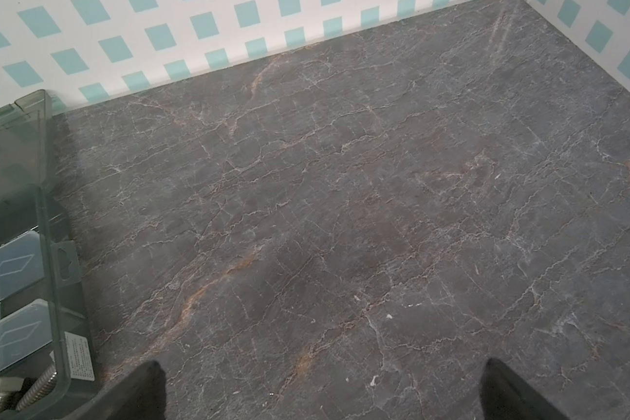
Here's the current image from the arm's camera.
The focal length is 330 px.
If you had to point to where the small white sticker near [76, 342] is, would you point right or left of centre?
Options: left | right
left
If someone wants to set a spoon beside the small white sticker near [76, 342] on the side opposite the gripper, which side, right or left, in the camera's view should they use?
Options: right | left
left
